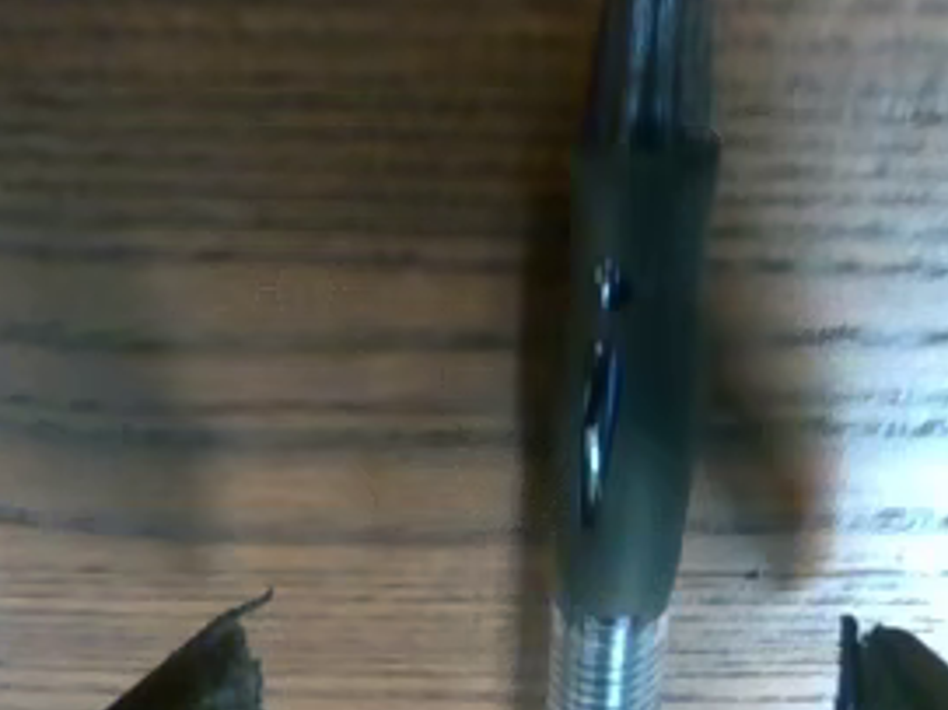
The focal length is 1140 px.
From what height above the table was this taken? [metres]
0.087
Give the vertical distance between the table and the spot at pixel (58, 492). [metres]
0.000
